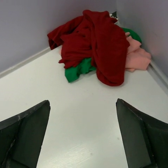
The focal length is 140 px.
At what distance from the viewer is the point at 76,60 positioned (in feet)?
1.541

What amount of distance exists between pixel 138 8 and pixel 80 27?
0.666ft

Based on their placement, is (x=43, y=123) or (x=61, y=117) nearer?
(x=43, y=123)

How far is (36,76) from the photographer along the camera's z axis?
58.3 centimetres

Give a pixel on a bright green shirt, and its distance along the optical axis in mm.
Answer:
(78, 69), 492 mm

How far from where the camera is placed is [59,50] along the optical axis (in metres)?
0.610

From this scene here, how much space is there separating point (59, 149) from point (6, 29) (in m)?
0.465

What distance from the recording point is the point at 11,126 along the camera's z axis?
0.079 m

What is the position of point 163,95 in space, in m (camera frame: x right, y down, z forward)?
(0.242, 0.037, 0.412)

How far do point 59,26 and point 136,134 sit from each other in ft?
1.909

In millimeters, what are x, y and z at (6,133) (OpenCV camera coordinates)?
(-40, 25, 72)

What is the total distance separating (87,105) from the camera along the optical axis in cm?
46.4

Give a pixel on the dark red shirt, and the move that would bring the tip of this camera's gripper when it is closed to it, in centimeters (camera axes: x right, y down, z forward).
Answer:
(95, 45), offset (3.7, -13.5, 26.5)

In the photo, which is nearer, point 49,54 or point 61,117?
point 61,117

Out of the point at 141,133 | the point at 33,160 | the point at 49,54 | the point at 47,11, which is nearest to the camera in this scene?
the point at 141,133

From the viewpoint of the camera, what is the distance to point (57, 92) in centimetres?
52.0

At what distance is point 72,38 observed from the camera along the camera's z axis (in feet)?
1.581

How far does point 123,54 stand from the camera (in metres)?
0.425

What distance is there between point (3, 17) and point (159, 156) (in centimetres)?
58.3
